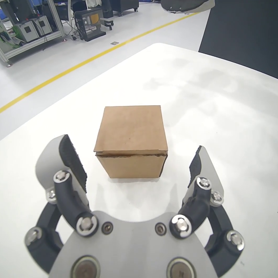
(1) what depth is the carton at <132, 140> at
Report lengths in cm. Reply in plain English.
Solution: From where the picture was taken, the carton at <132, 140> is about 14.2 centimeters away.
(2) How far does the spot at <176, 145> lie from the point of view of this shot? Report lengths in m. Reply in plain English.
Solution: Looking through the camera, the spot at <176, 145> is about 0.241 meters away.
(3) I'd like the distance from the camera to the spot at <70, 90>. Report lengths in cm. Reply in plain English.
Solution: From the viewpoint of this photo, the spot at <70, 90> is 144.7 centimeters away.
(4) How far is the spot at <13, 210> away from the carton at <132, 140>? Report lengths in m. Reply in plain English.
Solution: The segment joining the spot at <13, 210> and the carton at <132, 140> has a length of 0.225 meters.
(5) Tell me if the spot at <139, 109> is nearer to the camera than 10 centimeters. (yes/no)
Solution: No.
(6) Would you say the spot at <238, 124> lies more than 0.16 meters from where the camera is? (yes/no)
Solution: Yes.
